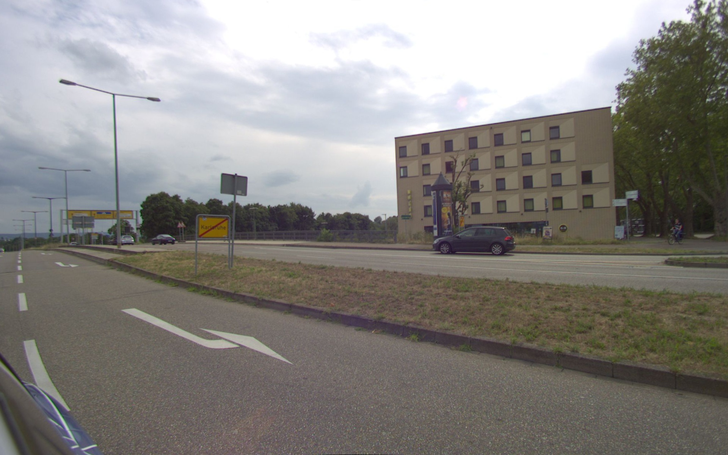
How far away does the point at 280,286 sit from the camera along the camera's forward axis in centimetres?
871

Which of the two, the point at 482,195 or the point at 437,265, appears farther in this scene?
the point at 482,195

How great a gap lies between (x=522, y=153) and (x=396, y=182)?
16.4 meters

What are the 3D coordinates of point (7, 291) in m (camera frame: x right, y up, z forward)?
(-9.55, -1.71, 10.30)

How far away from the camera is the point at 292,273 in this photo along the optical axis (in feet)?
32.6

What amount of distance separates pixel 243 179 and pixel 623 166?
65572 millimetres

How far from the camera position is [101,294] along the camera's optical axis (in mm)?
9363

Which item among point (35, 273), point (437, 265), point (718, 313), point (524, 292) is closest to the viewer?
point (718, 313)

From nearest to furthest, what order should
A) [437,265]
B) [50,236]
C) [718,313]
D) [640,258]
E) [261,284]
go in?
1. [718,313]
2. [261,284]
3. [437,265]
4. [640,258]
5. [50,236]

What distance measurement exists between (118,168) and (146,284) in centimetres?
1791

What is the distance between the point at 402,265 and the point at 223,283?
624 centimetres

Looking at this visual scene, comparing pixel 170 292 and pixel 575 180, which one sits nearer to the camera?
pixel 170 292

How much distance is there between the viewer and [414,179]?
51.9 meters

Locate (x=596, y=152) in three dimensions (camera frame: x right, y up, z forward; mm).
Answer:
(27292, 8204, 43250)

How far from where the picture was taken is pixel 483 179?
48.3m

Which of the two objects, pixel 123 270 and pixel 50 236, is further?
pixel 50 236

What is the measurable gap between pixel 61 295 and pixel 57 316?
3079 mm

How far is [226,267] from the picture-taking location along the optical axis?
1199 centimetres

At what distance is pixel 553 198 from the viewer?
148 ft

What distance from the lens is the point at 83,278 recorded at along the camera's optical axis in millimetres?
13022

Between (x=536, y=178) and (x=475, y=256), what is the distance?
106 feet

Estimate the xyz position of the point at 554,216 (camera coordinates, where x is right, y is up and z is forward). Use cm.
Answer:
(2329, 116, 4497)

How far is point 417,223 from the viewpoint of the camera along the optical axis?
169ft
